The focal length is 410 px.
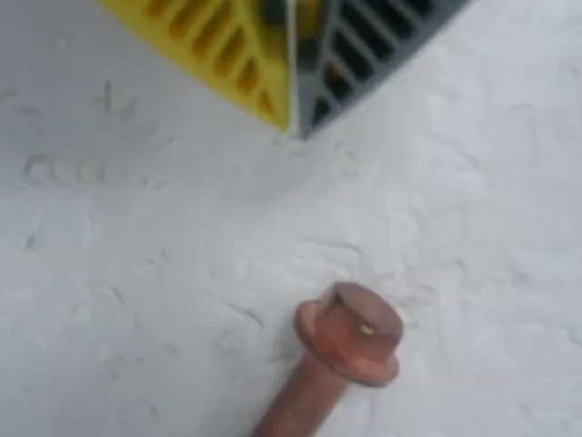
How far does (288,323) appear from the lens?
0.156m

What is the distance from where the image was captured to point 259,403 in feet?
0.486

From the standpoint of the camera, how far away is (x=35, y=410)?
0.148m

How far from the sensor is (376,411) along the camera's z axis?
0.147m

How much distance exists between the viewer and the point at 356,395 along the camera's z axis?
149mm

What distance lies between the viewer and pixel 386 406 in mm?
148

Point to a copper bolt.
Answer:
(349,335)

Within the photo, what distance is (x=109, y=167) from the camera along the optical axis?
0.170 metres
